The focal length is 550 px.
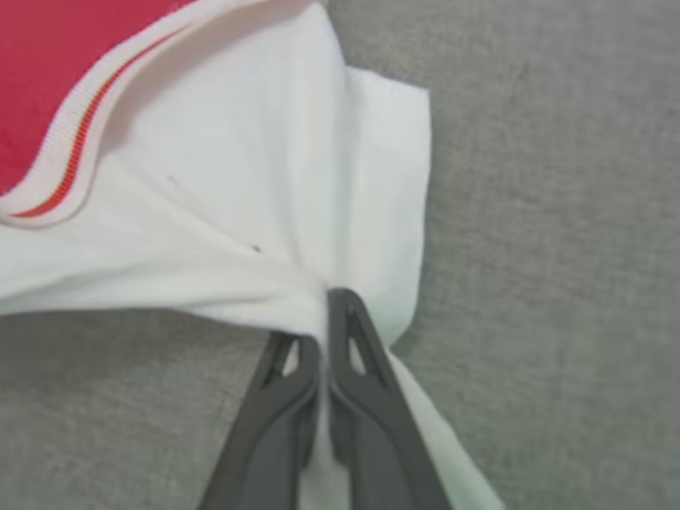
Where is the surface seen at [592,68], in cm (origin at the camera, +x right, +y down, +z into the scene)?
(7.9, -5.9, 17.3)

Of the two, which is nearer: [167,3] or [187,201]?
[187,201]

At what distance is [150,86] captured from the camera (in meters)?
0.157

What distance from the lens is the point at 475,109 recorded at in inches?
6.44

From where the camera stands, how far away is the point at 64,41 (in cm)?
16.4

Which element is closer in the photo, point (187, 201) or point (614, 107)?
point (187, 201)

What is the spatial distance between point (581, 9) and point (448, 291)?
0.371 feet

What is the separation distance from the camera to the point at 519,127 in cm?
16.3

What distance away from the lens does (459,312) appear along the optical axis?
139mm

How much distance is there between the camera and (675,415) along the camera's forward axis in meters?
0.139

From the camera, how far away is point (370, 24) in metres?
0.172

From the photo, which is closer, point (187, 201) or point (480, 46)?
point (187, 201)

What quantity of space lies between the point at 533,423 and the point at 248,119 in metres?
0.108

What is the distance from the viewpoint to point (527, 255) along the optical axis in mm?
149

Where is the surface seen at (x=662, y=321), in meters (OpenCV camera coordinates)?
(0.089, 0.018, 0.151)

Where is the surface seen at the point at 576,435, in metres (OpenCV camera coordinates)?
(0.057, 0.044, 0.130)

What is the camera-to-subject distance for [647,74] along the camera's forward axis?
17.5 cm

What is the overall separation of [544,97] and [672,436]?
10.2cm

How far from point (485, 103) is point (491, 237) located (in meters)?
0.044

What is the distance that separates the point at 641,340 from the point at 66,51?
0.617 feet

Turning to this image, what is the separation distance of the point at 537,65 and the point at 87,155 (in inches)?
5.38
